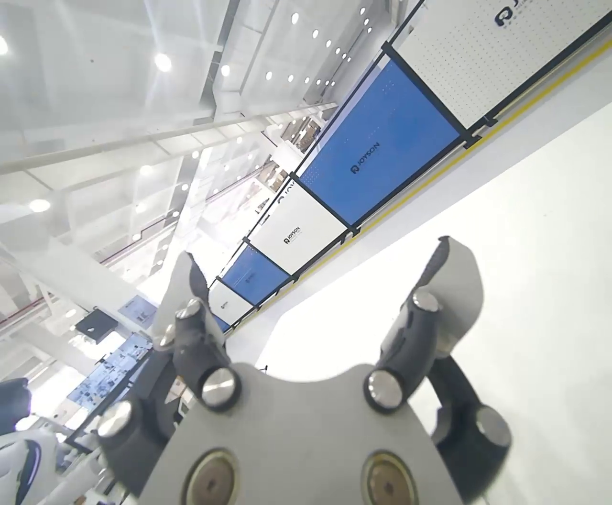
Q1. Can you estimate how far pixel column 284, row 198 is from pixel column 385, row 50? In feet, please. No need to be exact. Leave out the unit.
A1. 5

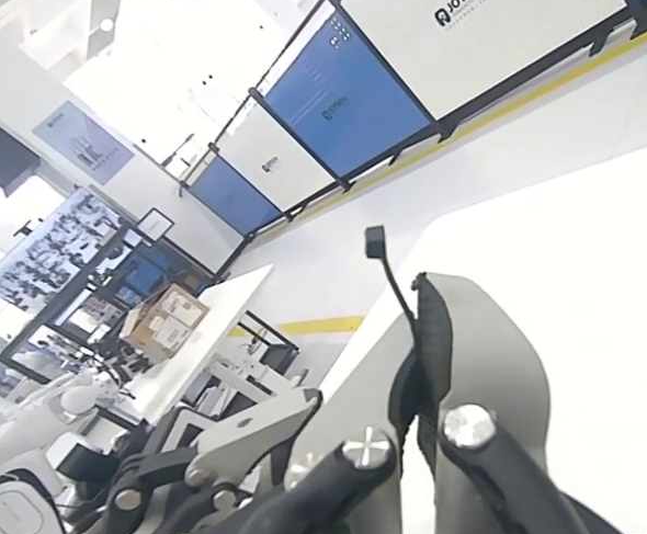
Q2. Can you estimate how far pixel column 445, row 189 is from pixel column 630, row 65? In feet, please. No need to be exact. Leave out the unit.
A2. 3

